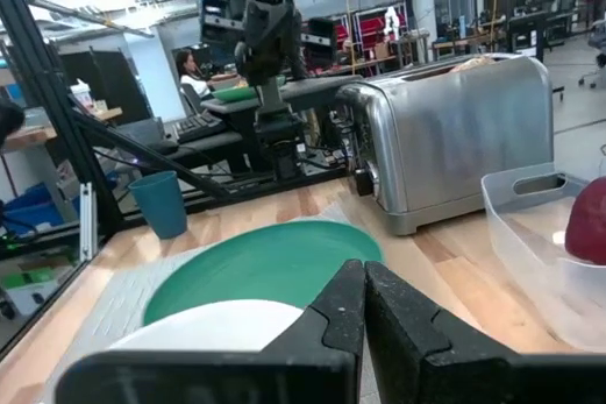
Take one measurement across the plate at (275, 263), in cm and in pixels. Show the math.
Real size ≈ 27.0 cm
Edges: (168, 278), (380, 256)
Apparent size = √((380 − 168)² + (278 − 256)²) = 213 px
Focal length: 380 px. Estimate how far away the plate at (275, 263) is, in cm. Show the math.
Depth = focal length × real size / apparent size = 380 × 27.0 / 213 = 48.2 cm
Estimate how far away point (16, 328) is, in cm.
49.0
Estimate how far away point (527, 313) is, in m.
0.329
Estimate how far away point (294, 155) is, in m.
0.761
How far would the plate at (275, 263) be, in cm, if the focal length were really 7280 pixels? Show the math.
Depth = focal length × real size / apparent size = 7280 × 27.0 / 213 = 922.8 cm
